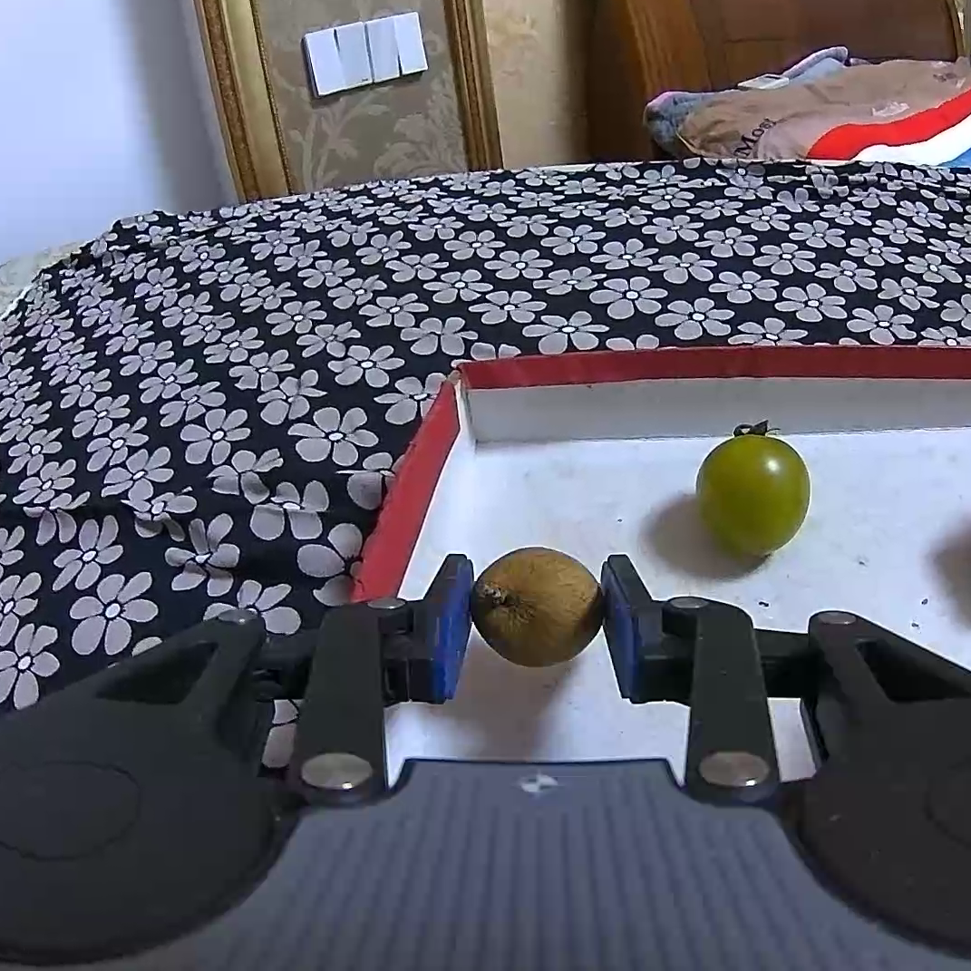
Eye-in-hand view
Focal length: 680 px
Considering only the image's vertical axis, the way the red-rimmed white tray @ (576, 453) lies from the brown kiwi is up.
the depth move for the brown kiwi to reach the red-rimmed white tray @ (576, 453), relative to the camera, is farther
